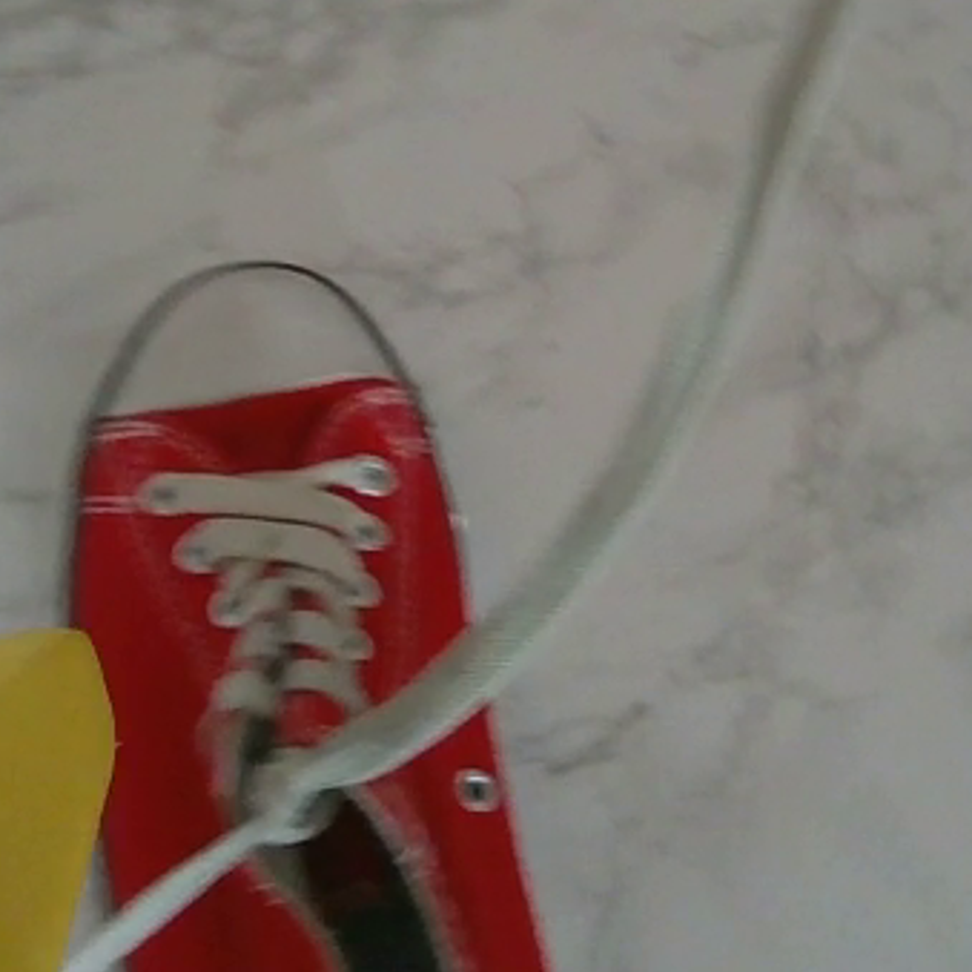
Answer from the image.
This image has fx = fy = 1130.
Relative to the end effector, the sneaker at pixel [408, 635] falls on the left.
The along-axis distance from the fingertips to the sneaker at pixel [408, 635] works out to 9.6 cm.
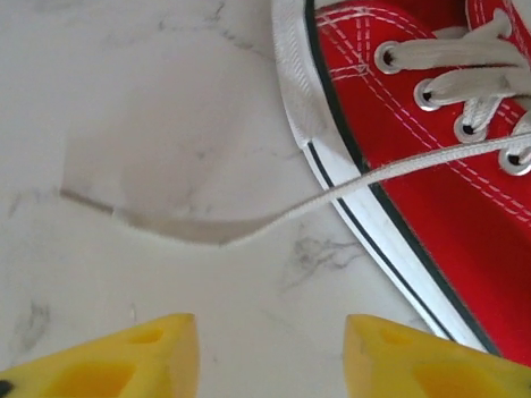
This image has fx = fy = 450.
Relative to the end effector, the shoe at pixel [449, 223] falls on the right.
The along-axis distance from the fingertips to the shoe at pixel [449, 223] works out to 4.1 cm.
